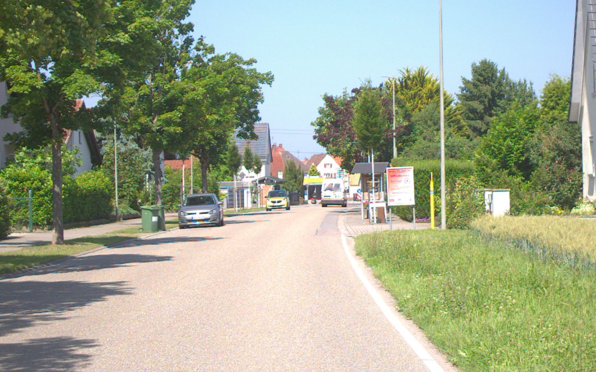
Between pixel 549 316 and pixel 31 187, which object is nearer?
pixel 549 316

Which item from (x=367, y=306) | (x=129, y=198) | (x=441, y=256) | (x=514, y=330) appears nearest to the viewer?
(x=514, y=330)

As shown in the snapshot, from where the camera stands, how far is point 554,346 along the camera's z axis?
12170 millimetres

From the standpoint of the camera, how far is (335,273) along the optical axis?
2524cm

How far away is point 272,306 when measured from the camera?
18161 mm

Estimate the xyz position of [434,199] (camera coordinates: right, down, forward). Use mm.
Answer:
(5564, 562, 58697)

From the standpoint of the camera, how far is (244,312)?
17.5 metres

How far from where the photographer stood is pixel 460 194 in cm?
5162

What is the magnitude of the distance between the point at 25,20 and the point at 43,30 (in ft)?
1.17

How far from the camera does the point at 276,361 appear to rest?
1254 cm

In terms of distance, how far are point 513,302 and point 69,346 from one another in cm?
531

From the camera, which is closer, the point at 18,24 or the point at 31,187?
the point at 18,24

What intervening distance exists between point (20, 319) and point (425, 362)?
241 inches

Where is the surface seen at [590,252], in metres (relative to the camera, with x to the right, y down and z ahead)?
(4.65, 1.04, 22.83)

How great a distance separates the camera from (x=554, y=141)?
196ft

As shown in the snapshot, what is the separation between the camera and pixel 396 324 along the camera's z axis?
16240 mm

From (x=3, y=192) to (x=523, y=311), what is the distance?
110 ft

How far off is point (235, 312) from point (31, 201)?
138ft

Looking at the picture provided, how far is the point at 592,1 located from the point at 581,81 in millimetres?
8692

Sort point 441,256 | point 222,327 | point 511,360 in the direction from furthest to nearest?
point 441,256 > point 222,327 > point 511,360

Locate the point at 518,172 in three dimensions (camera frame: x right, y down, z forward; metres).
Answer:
(8.34, -0.49, 54.56)

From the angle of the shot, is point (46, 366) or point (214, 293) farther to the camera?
point (214, 293)

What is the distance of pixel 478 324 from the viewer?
43.8ft
